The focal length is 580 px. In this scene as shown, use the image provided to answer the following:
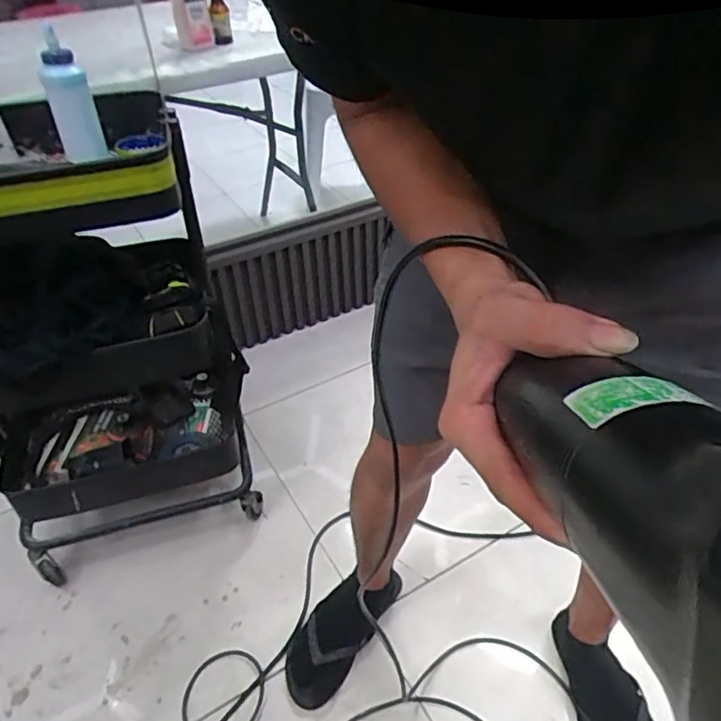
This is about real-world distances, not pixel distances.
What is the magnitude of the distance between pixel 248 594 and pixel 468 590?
412 mm

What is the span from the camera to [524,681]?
97.5 centimetres

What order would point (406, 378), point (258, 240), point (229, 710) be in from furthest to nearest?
point (258, 240)
point (229, 710)
point (406, 378)

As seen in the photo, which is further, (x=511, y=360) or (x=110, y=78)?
(x=110, y=78)

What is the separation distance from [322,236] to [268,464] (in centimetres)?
63.5

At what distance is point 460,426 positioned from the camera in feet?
0.918

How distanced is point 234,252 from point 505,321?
47.94 inches

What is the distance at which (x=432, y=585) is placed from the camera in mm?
1092

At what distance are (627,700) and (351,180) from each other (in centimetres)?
195.8

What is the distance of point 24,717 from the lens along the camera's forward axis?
95.1cm

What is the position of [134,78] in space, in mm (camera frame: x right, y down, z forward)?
(-493, -617, 1270)

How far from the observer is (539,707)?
0.944 m

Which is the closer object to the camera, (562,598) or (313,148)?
(562,598)

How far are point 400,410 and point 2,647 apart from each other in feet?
2.991

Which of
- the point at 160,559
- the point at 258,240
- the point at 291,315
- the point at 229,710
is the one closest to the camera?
the point at 229,710

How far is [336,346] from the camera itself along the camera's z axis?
1.603 metres

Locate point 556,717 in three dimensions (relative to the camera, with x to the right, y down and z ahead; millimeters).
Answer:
(314, 572, 932)

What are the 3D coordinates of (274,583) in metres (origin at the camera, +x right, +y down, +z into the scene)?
(-0.165, 0.426, 1.109)

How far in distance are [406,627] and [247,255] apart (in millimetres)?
914

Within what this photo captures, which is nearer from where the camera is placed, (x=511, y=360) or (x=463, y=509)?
(x=511, y=360)

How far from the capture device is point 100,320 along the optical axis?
856 millimetres

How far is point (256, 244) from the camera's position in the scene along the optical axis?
1.444 m

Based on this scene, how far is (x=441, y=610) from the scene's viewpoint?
3.472ft
